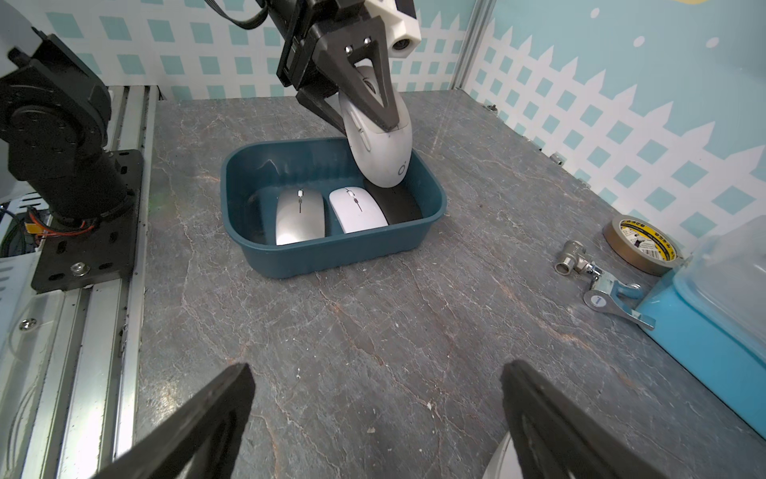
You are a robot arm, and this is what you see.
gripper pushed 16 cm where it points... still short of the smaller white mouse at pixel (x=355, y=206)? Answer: Yep
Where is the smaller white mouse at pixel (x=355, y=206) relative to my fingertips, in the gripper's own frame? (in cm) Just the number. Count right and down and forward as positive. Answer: [-3.1, 4.0, 26.1]
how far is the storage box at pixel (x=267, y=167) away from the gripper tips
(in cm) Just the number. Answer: 32.8
